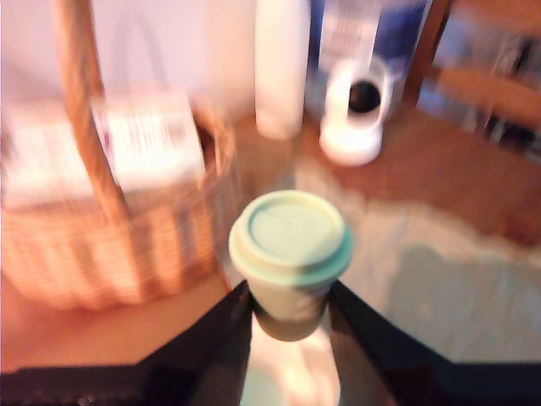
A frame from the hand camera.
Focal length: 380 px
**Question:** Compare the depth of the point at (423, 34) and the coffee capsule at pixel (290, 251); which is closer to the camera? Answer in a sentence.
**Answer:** Comparing how far the point at (423, 34) and the coffee capsule at pixel (290, 251) are from the camera, the nearer is the coffee capsule at pixel (290, 251).

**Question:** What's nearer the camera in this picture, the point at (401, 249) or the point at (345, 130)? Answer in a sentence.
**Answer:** Measured from the camera, the closer of the point at (401, 249) and the point at (345, 130) is the point at (401, 249).

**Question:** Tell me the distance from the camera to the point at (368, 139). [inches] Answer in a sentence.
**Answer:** Judging by eye, the point at (368, 139) is 19.5 inches from the camera.

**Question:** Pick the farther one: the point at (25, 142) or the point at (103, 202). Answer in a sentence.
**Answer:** Comparing how far the point at (25, 142) and the point at (103, 202) are from the camera, the farther is the point at (25, 142).

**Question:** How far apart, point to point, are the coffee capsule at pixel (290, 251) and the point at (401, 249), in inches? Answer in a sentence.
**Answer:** In the real scene, the coffee capsule at pixel (290, 251) and the point at (401, 249) are separated by 12.7 inches, point to point.

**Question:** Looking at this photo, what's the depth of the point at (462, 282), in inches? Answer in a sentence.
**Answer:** The range from the camera to the point at (462, 282) is 14.4 inches.

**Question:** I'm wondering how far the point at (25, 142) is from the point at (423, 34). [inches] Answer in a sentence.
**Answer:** Between the point at (423, 34) and the point at (25, 142), the distance is 26.0 inches.

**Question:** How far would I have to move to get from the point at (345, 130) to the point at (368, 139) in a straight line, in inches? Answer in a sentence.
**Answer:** The point at (368, 139) lies at a distance from the point at (345, 130) of about 1.4 inches.

